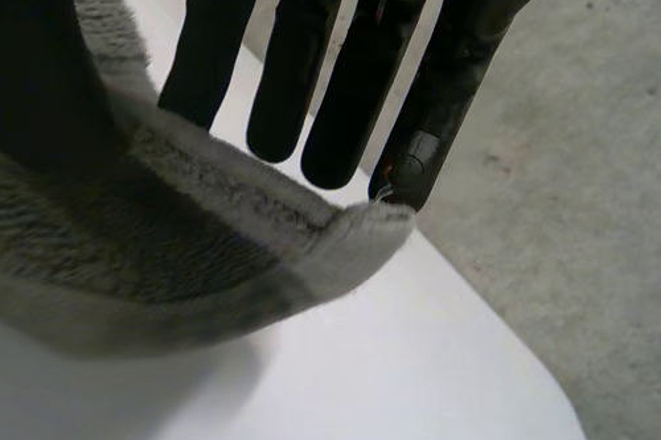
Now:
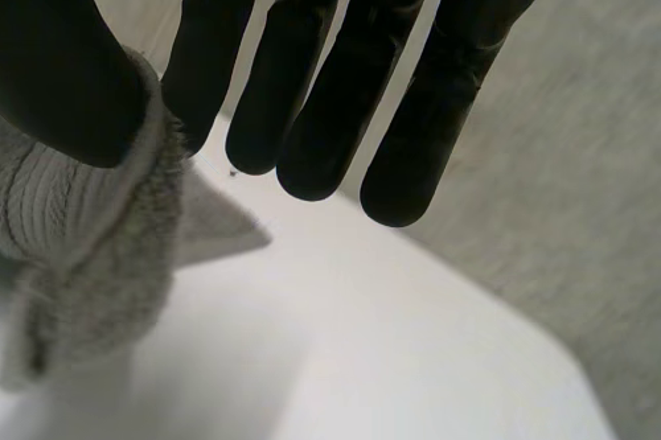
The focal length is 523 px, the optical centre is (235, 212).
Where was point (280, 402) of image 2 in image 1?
[269, 345]
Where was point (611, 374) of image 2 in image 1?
[601, 425]
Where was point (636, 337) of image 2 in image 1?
[640, 392]
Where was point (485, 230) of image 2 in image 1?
[506, 239]
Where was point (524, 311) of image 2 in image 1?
[525, 336]
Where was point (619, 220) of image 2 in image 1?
[658, 259]
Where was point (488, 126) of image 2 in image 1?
[541, 124]
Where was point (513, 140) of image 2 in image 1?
[564, 146]
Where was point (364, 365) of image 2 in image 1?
[369, 335]
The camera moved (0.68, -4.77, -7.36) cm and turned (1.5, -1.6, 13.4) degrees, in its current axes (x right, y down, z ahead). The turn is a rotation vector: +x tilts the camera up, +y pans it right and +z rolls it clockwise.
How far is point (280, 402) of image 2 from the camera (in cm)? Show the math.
Same point in image 1: (269, 345)
Lens distortion: small
With the camera's turn undone = (269, 345) rotated by (-1.5, 1.6, -13.4) degrees = (316, 347)
Shift in y = 347 - 402 = -55 px
Pixels from centre = 347 - 212 = 135 px
Depth = (focal length * move down - pixels from centre * move ahead) / shift = (523 * (-4.77) - 135 * (-7.36)) / (-55) = (-2494.71 - (-993.6)) / (-55) = -1501.11 / (-55) = 27.3 cm
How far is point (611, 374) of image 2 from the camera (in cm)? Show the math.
Same point in image 1: (601, 425)
Lens distortion: small
With the camera's turn undone = (601, 425) rotated by (-1.5, 1.6, -13.4) degrees = (669, 350)
Shift in x = 669 - 611 = 58 px
Pixels from centre = 669 - 235 = 434 px
Depth = (focal length * move right - pixels from centre * move ahead) / shift = (523 * 0.68 - 434 * (-7.36)) / 58 = (355.64 - (-3194.24)) / 58 = 3549.88 / 58 = 61.2 cm
